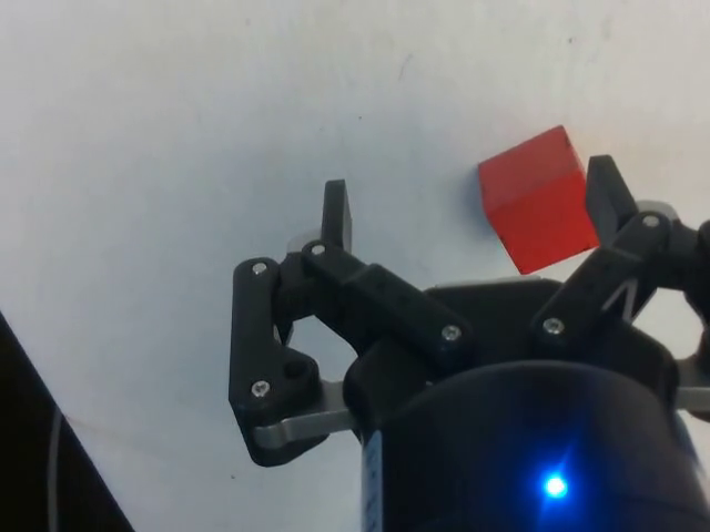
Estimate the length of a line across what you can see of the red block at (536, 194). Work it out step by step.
True size ≈ 6.5 cm
Opposite edges: (514, 148), (566, 257)
Apparent size = √((566 - 514)² + (257 - 148)²) = 121 px
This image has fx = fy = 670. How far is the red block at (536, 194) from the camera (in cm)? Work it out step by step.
Distance = focal length × true size / apparent size = 670 × 6.5 / 121 = 36.0 cm
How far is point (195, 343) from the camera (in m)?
0.484
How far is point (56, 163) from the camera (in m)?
0.399
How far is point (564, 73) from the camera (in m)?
0.343
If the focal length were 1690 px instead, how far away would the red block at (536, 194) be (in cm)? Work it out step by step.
Distance = focal length × true size / apparent size = 1690 × 6.5 / 121 = 90.8 cm
